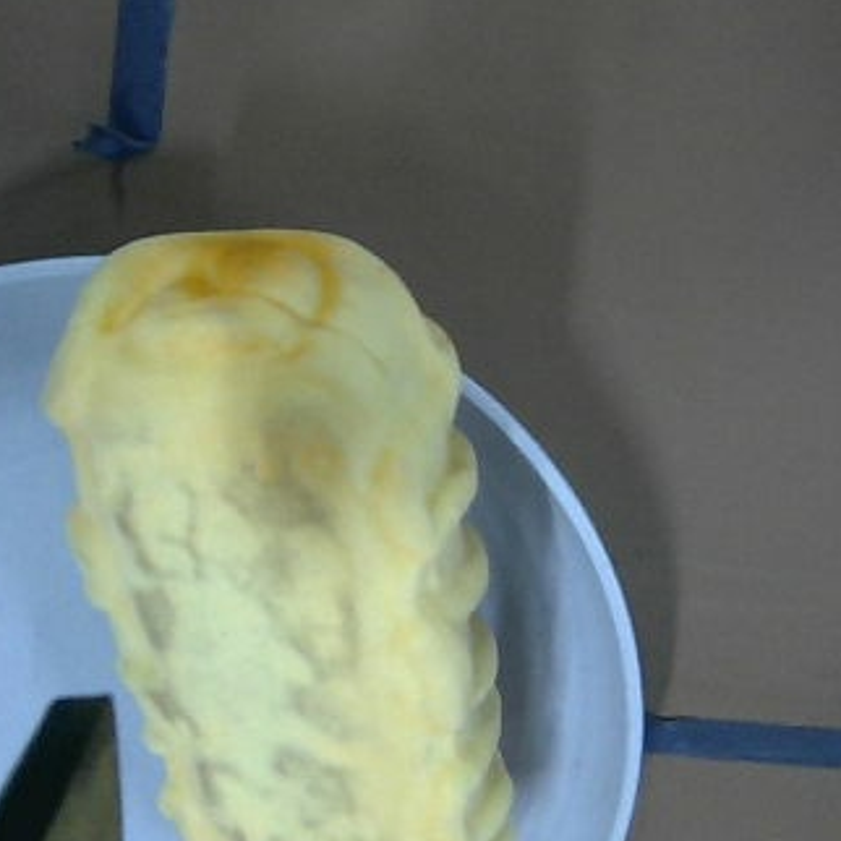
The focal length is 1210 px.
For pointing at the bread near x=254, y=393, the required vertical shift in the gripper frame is up.
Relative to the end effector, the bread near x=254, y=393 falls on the left.
